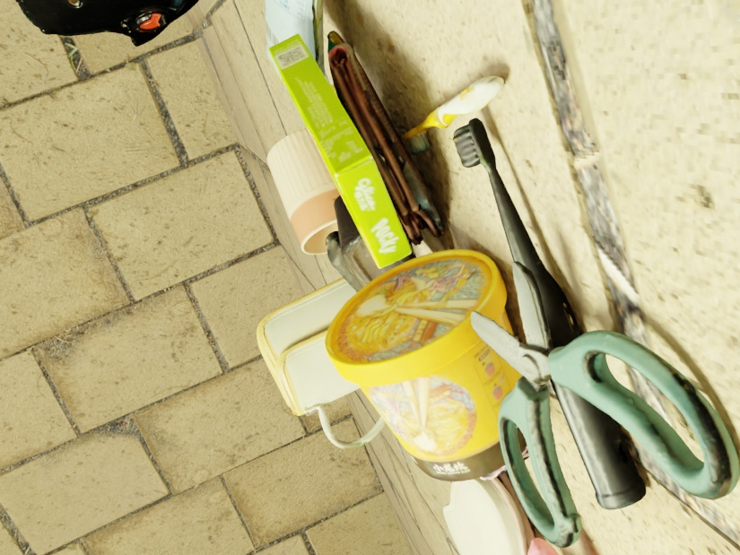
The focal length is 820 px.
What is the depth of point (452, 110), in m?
0.455
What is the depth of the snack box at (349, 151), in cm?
53.9
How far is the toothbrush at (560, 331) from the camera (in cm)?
42.5
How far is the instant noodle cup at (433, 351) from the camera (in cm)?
53.6
